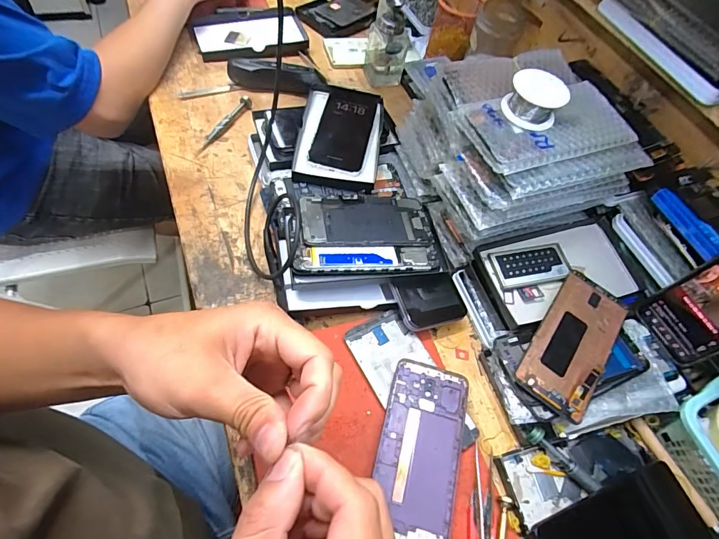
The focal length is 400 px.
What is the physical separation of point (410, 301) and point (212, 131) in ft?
1.179

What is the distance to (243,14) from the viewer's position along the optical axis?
68.7 centimetres

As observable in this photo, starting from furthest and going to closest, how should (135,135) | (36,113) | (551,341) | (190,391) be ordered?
1. (135,135)
2. (36,113)
3. (551,341)
4. (190,391)

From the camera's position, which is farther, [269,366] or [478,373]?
[478,373]

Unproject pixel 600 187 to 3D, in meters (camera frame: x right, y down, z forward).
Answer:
(0.254, -0.086, 0.423)

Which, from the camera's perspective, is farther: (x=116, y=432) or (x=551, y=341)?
(x=116, y=432)

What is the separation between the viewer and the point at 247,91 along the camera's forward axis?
23.96 inches

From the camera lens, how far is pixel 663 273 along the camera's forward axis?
17.29 inches

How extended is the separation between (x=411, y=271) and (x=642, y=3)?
35.5 cm

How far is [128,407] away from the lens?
1.719 feet

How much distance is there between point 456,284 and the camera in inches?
19.10

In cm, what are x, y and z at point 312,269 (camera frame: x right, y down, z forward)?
(-4.8, 0.0, 40.5)

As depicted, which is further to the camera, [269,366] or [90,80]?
[90,80]

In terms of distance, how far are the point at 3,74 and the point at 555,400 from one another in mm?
655

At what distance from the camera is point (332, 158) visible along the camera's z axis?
1.650ft

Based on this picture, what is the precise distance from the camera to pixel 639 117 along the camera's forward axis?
0.473 m

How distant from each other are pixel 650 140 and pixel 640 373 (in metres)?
0.263

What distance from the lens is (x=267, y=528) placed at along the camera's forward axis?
0.554 ft

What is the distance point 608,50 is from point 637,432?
0.459 meters

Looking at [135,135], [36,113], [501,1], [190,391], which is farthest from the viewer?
[135,135]

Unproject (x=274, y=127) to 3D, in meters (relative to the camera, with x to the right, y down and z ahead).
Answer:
(-0.113, -0.188, 0.535)

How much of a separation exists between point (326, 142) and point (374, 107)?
100 millimetres

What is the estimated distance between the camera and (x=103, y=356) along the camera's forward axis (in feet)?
0.762
